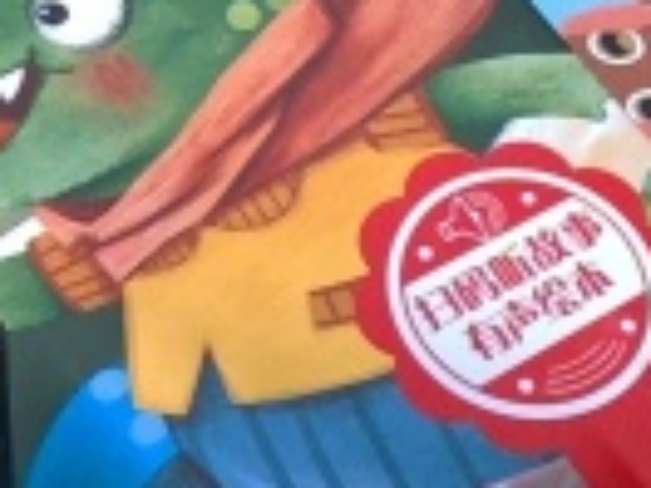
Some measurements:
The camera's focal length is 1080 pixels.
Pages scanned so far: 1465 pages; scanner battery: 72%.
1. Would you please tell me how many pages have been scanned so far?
So far, 1465 pages have been scanned.
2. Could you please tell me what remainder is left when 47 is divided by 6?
The remainder is 5, because 6 times 7 is 42 and 47 minus 42 is 5.
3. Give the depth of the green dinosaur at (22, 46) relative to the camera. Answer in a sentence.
The depth is 12.4 cm.
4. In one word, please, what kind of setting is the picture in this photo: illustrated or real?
Illustrated
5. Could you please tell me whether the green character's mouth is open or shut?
The green character's mouth appears to be open, with a white tooth showing.
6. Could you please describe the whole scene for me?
The photo is a slightly blurry close-up of a colourful printed illustration, which looks like a children's book cover. It shows a green cartoon character in a yellow top with an orange-red scarf and blue striped clothing below. A red scalloped badge with Chinese writing is on the right, and part of a brownish face is in the upper right corner.
